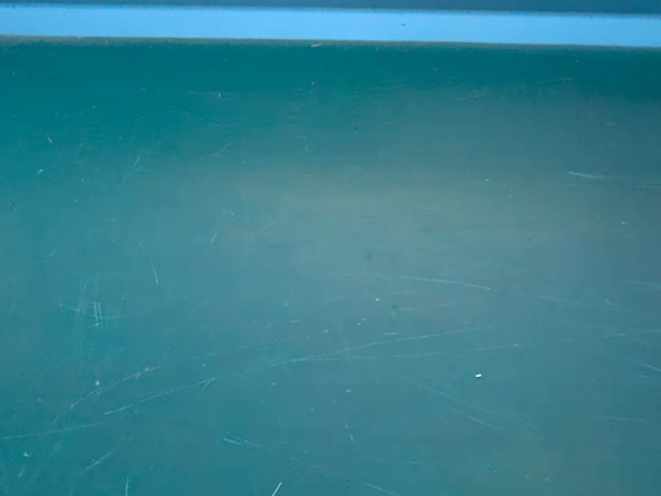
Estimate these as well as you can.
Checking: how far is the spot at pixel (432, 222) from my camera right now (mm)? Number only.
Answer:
261
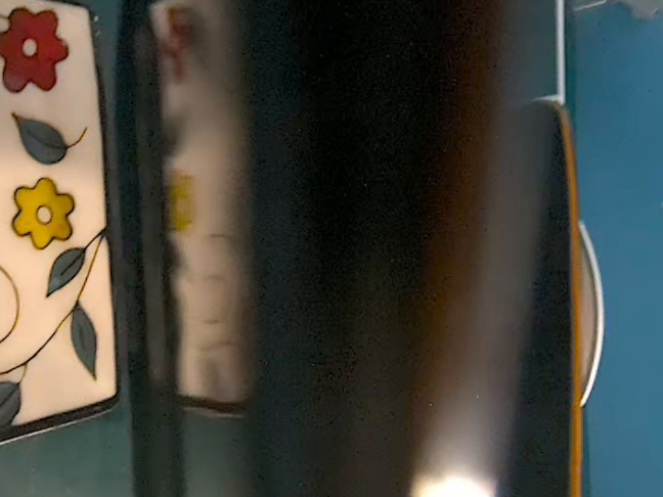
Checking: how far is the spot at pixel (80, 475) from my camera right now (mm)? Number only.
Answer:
362
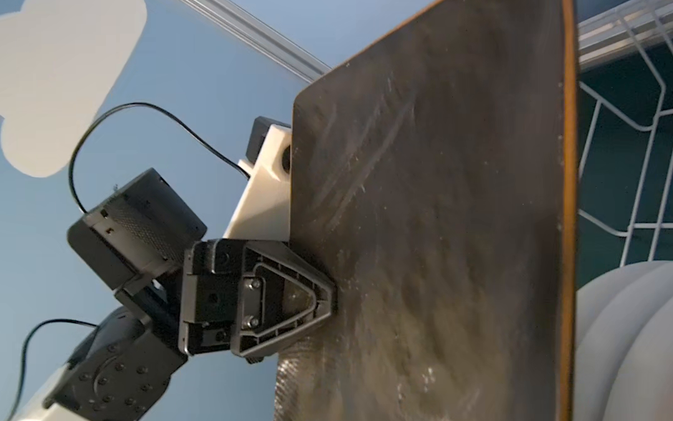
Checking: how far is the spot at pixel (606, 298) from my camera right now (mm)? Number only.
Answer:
189
